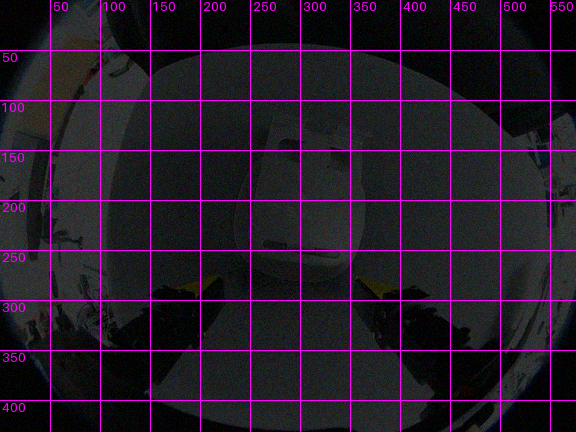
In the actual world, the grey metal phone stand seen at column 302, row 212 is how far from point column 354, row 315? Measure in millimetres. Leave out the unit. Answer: 86
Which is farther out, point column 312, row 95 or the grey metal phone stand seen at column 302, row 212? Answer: point column 312, row 95
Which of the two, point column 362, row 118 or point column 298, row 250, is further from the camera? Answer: point column 362, row 118
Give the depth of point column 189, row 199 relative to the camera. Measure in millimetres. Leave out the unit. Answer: 118
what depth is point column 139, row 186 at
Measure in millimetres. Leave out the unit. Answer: 117
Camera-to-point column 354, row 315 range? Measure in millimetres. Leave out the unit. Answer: 116
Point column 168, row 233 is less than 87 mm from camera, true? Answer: no
